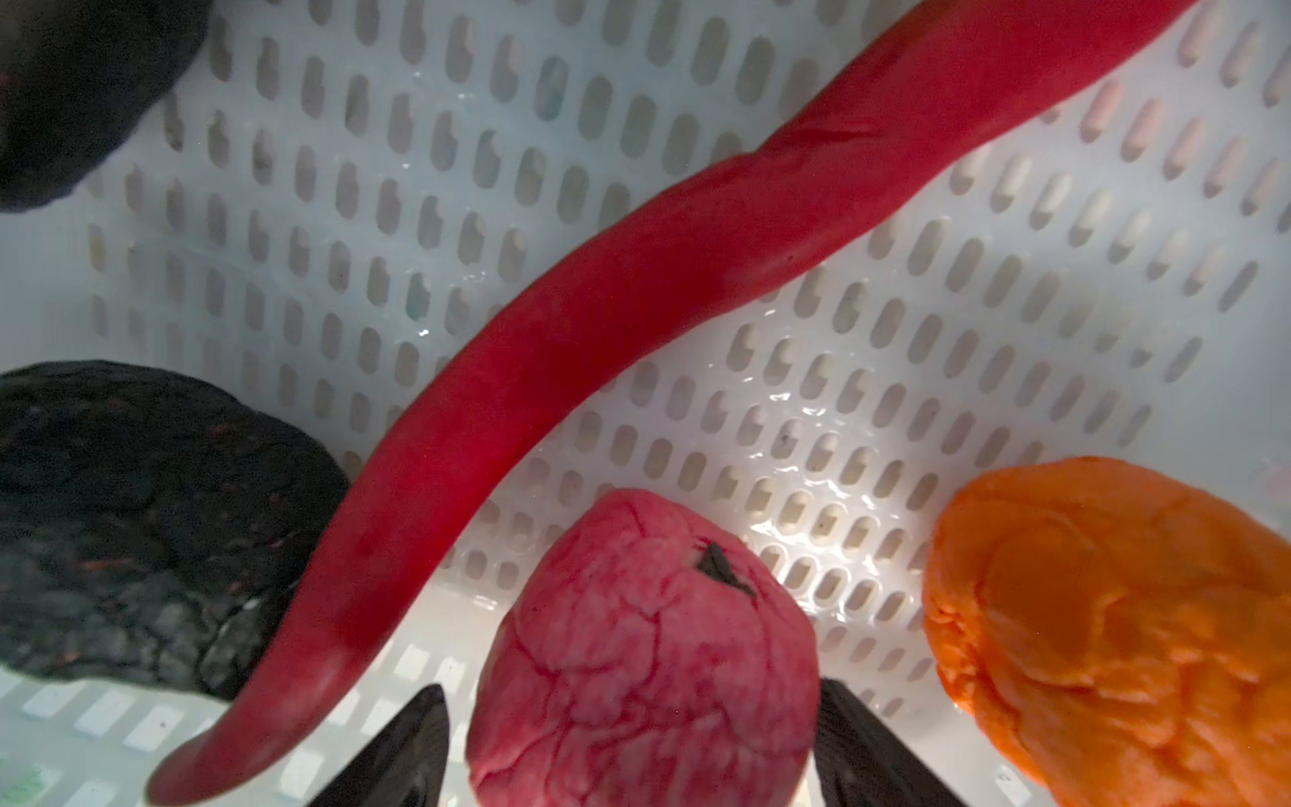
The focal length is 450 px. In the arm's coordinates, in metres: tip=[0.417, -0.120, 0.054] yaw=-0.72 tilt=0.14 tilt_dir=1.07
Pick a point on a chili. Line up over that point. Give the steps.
Chili: at (629, 315)
Where the gripper would land: (628, 573)
Gap right in the picture ≈ 0.000 m
Gap up in the picture ≈ 0.071 m
Picture right, in the arm's axes = (cos(yaw), sin(yaw)) = (cos(-0.72), sin(-0.72)) = (0.752, -0.659)
Picture up, in the arm's axes = (-sin(yaw), cos(yaw)) = (0.659, 0.752)
Move = gap right × picture right + gap up × picture up = 0.000 × (0.752, -0.659) + 0.071 × (0.659, 0.752) = (0.047, 0.053) m
Target = tip + move = (0.417, -0.120) + (0.047, 0.053) = (0.464, -0.067) m
Length of the move = √(0.047² + 0.053²) = 0.071 m
Lined up already (within 0.02 m)? 0.071 ≥ 0.02, so no
